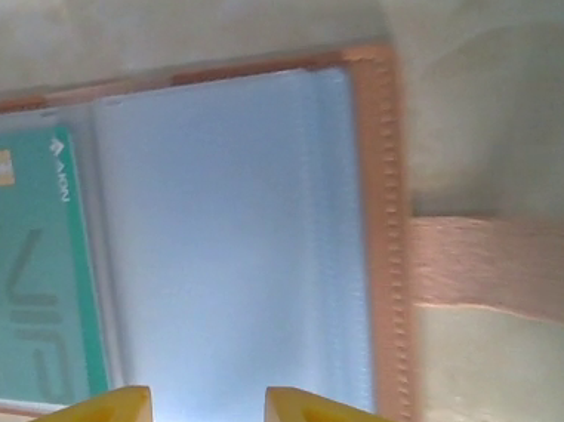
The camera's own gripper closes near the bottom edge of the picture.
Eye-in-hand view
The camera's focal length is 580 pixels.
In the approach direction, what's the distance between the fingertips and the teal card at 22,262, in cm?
8.5cm
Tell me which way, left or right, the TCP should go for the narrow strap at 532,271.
right
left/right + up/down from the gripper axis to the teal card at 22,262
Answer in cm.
5.7cm left, 2.5cm down
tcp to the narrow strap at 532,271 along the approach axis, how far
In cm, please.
4.1cm
